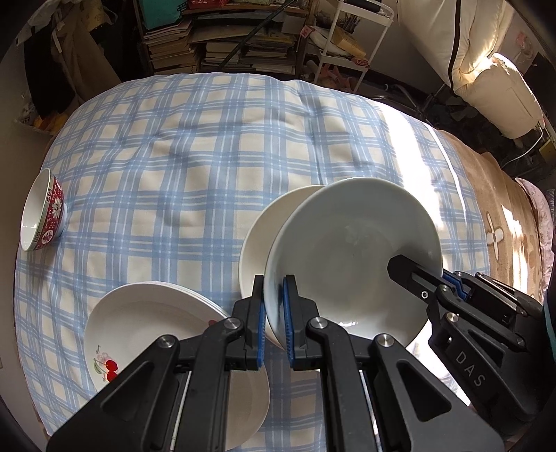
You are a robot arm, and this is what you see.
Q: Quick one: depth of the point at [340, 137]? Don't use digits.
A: Twenty-seven centimetres
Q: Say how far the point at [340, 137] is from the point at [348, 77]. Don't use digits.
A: One hundred six centimetres
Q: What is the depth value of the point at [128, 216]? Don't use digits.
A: Twenty centimetres
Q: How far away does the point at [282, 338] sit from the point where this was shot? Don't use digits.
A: Ten centimetres
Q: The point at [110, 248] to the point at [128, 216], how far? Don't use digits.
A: Four centimetres
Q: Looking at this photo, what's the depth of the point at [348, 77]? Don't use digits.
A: Ninety-six centimetres
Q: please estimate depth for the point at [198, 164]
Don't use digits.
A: Twenty-two centimetres
